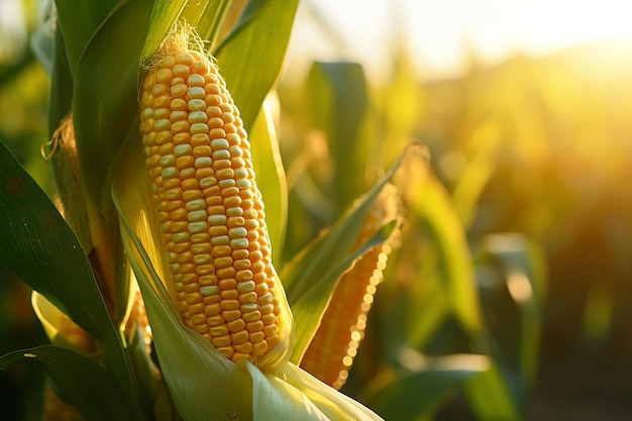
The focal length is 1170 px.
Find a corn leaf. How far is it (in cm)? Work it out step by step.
Location: (448, 248)
Endpoints: (420, 162), (483, 351)
Apparent span = sqrt((483 - 420)**2 + (351 - 162)**2) = 199 px
Actual span ~ 19.6 cm
Distance from the camera = focal length * actual span / apparent span = 1170 * 19.6 / 199 = 115.2 cm
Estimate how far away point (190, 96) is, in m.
0.602
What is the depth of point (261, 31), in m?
0.704
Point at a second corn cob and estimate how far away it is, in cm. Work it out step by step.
Location: (351, 301)
Endpoints: (321, 380), (394, 186)
Apparent span = sqrt((394 - 321)**2 + (380 - 186)**2) = 207 px
Actual span ~ 12.8 cm
Distance from the camera = focal length * actual span / apparent span = 1170 * 12.8 / 207 = 72.3 cm
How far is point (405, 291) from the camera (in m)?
1.224
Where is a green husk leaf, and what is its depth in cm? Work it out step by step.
Location: (271, 177)
Endpoints: (265, 102), (277, 266)
Apparent span = sqrt((277 - 265)**2 + (266 - 102)**2) = 164 px
Actual span ~ 10.4 cm
Distance from the camera = focal length * actual span / apparent span = 1170 * 10.4 / 164 = 74.2 cm
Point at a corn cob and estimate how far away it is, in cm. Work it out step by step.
Location: (207, 204)
Endpoints: (168, 37), (243, 358)
Apparent span = sqrt((243 - 168)**2 + (358 - 37)**2) = 330 px
Actual span ~ 17.0 cm
Distance from the camera = focal length * actual span / apparent span = 1170 * 17.0 / 330 = 60.3 cm
